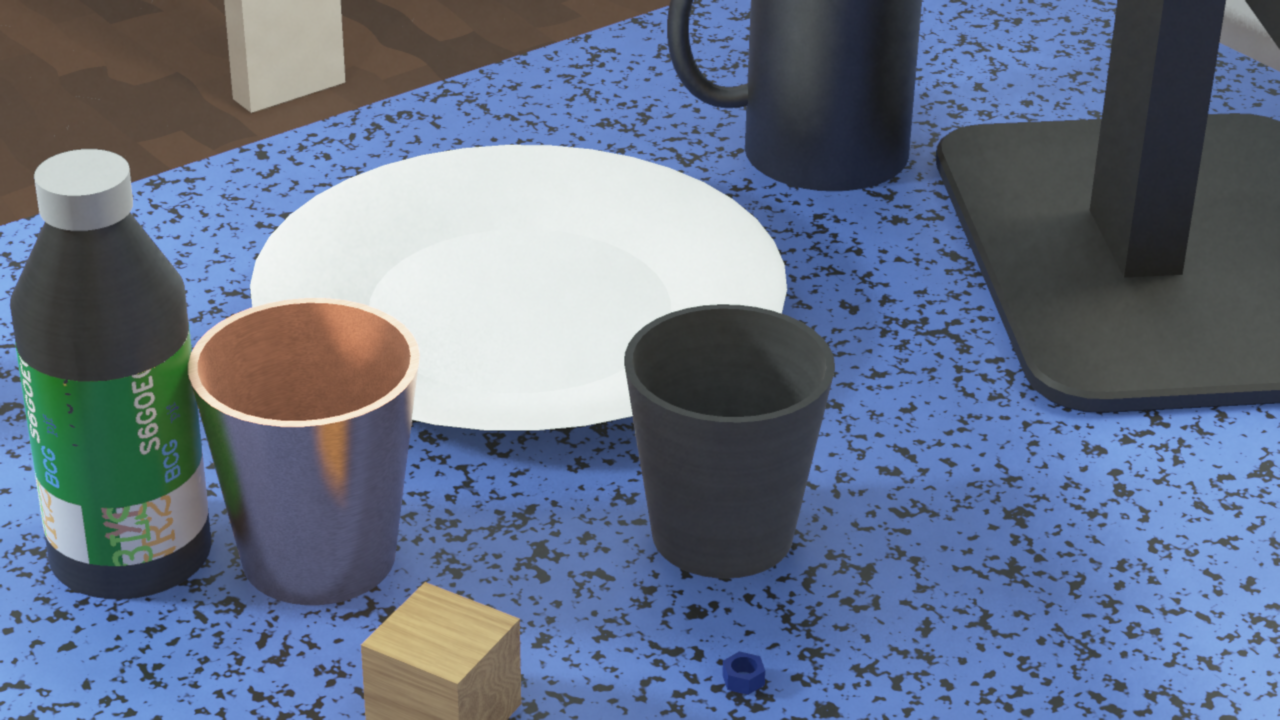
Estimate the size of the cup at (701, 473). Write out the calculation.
Actual size ≈ 9.6 cm
Endpoints: (679, 567), (743, 305)
Size in the image = √((743 - 679)² + (567 - 305)²) = 270 px
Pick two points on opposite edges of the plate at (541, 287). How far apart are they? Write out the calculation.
Actual size ≈ 21.5 cm
Endpoints: (251, 287), (786, 287)
Size in the image = 786 - 251 = 535 px
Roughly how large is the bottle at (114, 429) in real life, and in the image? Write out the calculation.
Actual size ≈ 16.0 cm
Endpoints: (79, 150), (135, 597)
Size in the image = √((135 - 79)² + (597 - 150)²) = 450 px
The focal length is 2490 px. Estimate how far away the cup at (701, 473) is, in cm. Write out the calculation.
Distance = focal length · actual size / size in the image = 2490 · 9.6 / 270 = 88.5 cm
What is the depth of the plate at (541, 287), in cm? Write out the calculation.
Distance = focal length · actual size / size in the image = 2490 · 21.5 / 535 = 100.1 cm
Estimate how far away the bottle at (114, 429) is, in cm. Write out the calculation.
Distance = focal length · actual size / size in the image = 2490 · 16.0 / 450 = 88.5 cm
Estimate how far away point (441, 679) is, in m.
0.78
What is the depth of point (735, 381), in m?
0.90
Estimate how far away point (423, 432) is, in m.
0.95
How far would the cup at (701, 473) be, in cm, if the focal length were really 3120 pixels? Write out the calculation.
Distance = focal length · actual size / size in the image = 3120 · 9.6 / 270 = 110.9 cm
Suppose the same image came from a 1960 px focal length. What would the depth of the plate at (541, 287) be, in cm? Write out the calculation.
Distance = focal length · actual size / size in the image = 1960 · 21.5 / 535 = 78.8 cm
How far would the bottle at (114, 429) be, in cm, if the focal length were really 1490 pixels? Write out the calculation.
Distance = focal length · actual size / size in the image = 1490 · 16.0 / 450 = 53.0 cm
